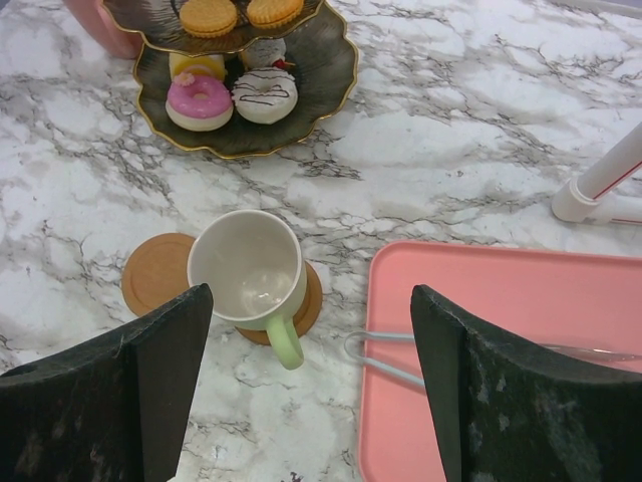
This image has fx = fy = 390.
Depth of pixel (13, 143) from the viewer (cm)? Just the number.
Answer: 45.4
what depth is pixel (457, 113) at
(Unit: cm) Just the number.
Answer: 44.2
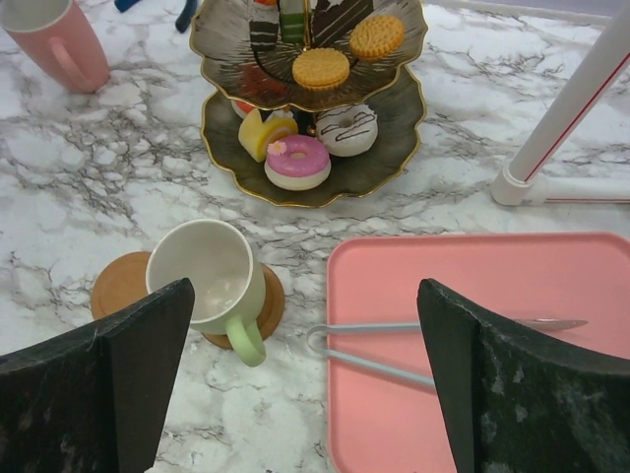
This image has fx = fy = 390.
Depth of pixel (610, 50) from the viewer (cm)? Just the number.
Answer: 23.4
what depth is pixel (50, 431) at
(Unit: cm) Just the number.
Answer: 7.0
